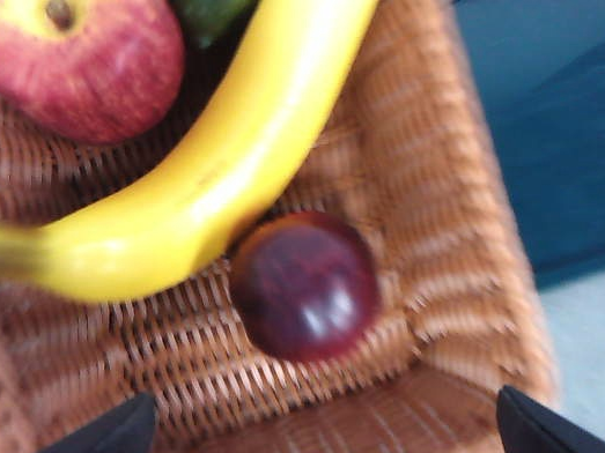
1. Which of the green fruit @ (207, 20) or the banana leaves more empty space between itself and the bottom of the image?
the green fruit
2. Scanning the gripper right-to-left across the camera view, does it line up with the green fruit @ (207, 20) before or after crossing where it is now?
after
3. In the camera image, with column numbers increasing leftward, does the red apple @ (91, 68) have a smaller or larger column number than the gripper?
larger
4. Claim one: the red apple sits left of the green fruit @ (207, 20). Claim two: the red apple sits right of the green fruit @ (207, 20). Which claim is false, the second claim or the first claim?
the second claim
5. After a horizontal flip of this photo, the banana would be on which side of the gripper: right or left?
right
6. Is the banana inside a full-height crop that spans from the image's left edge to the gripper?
yes
